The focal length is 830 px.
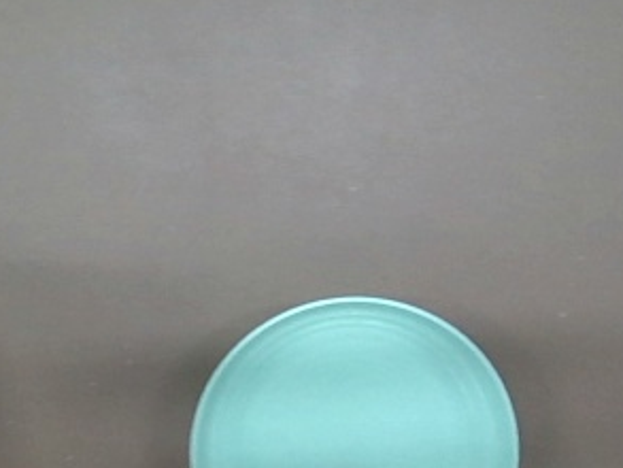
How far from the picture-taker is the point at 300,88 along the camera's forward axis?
502mm

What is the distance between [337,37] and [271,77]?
4.5 centimetres

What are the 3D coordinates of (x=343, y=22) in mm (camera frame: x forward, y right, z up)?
(500, 18, 121)

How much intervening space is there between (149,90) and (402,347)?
0.216m

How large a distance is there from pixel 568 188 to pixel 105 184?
27.9 centimetres

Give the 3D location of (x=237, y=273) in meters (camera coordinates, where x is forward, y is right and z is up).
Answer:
(0.506, -0.046, -0.025)

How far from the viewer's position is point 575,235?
1.667 feet

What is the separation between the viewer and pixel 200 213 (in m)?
0.504

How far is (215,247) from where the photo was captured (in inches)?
19.89

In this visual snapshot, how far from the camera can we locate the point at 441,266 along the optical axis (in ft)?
1.666

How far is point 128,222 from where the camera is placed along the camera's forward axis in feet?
1.654

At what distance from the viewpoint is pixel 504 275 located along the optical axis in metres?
0.508

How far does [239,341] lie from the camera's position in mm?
508

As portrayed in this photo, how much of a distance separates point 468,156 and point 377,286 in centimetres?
9.4

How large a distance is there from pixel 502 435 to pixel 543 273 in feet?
0.334

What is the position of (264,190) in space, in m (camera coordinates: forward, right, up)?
(0.504, -0.029, 0.025)

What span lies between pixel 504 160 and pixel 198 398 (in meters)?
0.237

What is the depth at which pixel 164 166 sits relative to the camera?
0.503 metres
